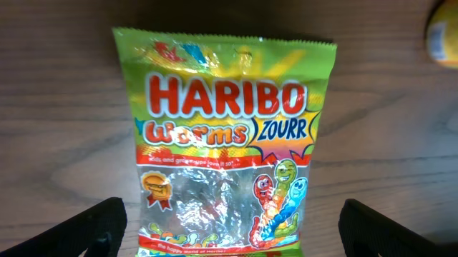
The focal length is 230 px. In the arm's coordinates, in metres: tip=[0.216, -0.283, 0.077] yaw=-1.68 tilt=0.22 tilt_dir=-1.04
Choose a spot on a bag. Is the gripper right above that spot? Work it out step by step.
Bag: pixel (225, 135)
Where the gripper would land: (213, 151)
Offset right in the picture ≈ 0.008 m
Offset up in the picture ≈ 0.011 m
Picture right, in the arm's axes = (cos(yaw), sin(yaw)) = (cos(-1.68), sin(-1.68)) = (-0.109, -0.994)
Picture up, in the arm's axes = (-sin(yaw), cos(yaw)) = (0.994, -0.109)
Move = offset right × picture right + offset up × picture up = 0.008 × (-0.109, -0.994) + 0.011 × (0.994, -0.109) = (0.010, -0.009) m
Target = tip + move = (0.216, -0.283) + (0.010, -0.009) = (0.226, -0.292) m
Distance to move = √(0.010² + (-0.009)²) = 0.013 m
Lined up (within 0.02 m)? 0.013 < 0.02, so yes
